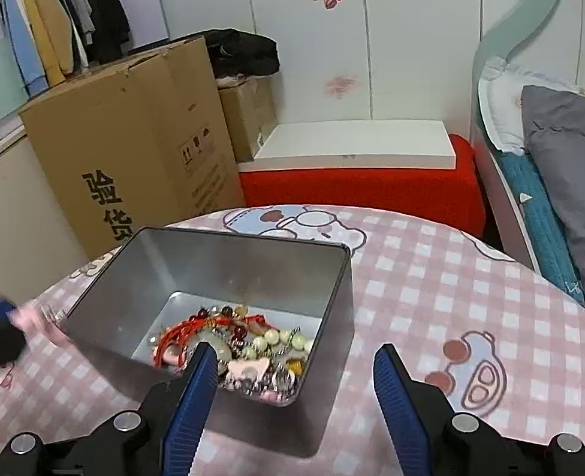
[INFO] how much farther the point at column 464, row 144 is than the point at column 583, row 418: 1039 mm
[INFO] the point at column 294, row 338 depth: 219 mm
[INFO] farther target (the point at column 190, row 300, the point at column 311, row 86): the point at column 311, row 86
[INFO] depth reading for the point at column 457, row 97: 1172 mm
[INFO] spatial distance the point at column 294, row 338 to the point at column 311, row 86: 1227 mm
